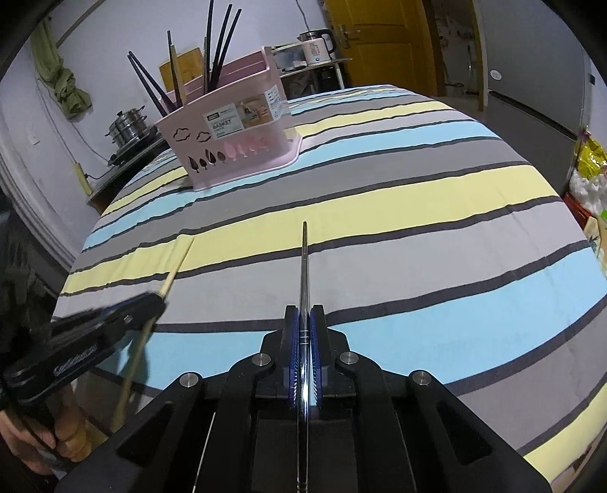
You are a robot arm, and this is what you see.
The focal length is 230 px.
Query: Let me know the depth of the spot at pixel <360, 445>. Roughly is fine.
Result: 0.04 m
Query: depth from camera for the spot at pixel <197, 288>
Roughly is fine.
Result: 0.16 m
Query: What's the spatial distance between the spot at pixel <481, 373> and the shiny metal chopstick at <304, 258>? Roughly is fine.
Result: 0.13 m
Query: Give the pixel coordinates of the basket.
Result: <231, 144>
